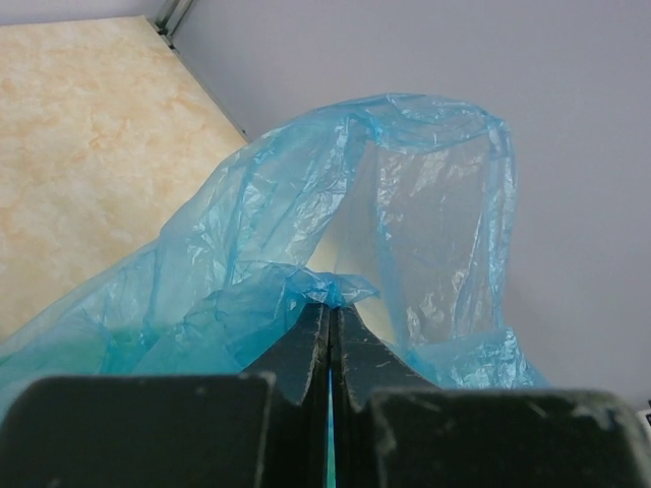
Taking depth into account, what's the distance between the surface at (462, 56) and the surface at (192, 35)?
Around 466mm.
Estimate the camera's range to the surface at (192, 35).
It's 770mm away.
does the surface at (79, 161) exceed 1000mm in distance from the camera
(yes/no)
no
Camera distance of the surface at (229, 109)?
808mm, roughly.
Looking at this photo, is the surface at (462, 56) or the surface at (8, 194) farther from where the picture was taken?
the surface at (462, 56)
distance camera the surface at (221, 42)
It's roughly 754mm from the lens.
